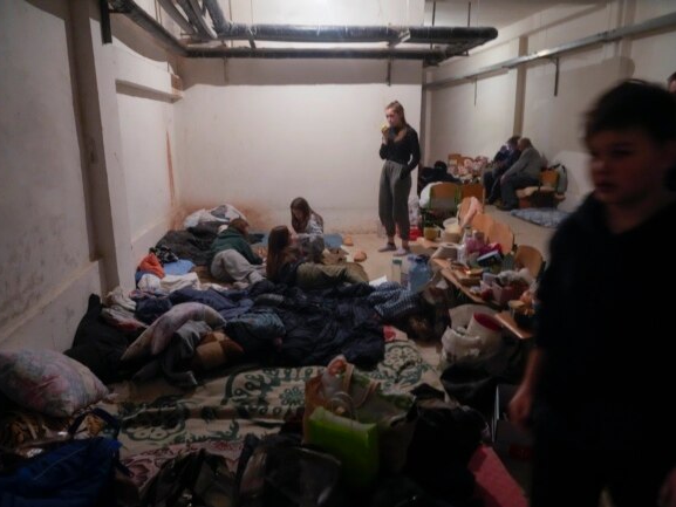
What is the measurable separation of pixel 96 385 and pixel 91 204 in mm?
1469

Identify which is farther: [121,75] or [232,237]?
[232,237]

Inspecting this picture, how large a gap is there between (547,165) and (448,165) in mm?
2488

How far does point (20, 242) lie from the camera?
8.24 ft

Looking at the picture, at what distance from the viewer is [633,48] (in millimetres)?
5921

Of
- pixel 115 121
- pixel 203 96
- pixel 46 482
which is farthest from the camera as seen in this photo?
pixel 203 96

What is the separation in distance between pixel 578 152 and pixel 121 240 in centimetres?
625

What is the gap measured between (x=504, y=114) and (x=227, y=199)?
224 inches

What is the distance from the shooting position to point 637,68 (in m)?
5.89

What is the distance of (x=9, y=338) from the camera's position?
234 centimetres

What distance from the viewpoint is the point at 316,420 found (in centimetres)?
167

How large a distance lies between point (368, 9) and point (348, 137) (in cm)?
151

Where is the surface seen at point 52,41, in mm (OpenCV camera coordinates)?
(-1711, -1269, 2899)

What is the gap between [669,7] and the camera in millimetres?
5284

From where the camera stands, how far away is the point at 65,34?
3.07 meters

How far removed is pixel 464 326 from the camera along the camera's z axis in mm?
2828

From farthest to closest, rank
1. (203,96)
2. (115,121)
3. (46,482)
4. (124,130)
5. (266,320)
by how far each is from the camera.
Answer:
(203,96) → (124,130) → (115,121) → (266,320) → (46,482)

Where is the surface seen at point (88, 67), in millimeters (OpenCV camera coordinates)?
(-1662, -1240, 3230)

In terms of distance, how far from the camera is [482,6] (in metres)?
7.26

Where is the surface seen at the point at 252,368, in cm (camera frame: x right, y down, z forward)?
(-50, 67, 286)

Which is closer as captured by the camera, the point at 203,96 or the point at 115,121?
the point at 115,121

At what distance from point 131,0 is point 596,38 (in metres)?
5.54

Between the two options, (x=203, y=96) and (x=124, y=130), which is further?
(x=203, y=96)
